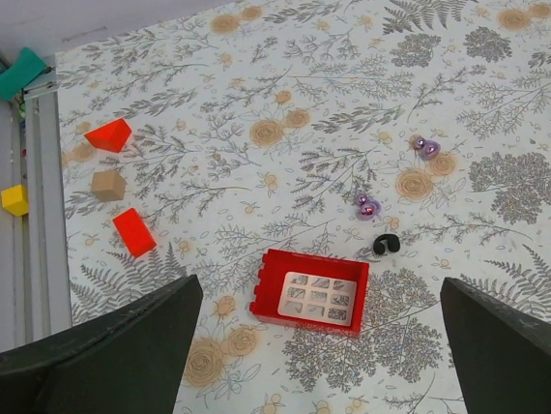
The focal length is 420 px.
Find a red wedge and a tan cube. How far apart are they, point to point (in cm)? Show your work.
Red wedge: pixel (109, 134), depth ≈ 47.7 cm
Tan cube: pixel (107, 185), depth ≈ 44.6 cm
Difference in the image plane ≈ 6.4 cm
Depth difference = 47.7 - 44.6 = 3.1 cm
Distance = √(difference in the image plane² + depth difference²) = √(6.4² + 3.1²) = 7.1 cm
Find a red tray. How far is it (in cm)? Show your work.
Pixel: (272, 289)
Edges: (258, 282), (364, 300)
Size in the image = √((364 - 258)² + (300 - 282)²) = 108 px
Real size ≈ 9.9 cm
Distance = focal length · real size / size in the image = 420 · 9.9 / 108 = 38.5 cm
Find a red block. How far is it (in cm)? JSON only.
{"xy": [134, 231], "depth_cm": 43.6}
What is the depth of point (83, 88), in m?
0.541
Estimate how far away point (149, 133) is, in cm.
50.3
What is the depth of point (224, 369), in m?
0.382
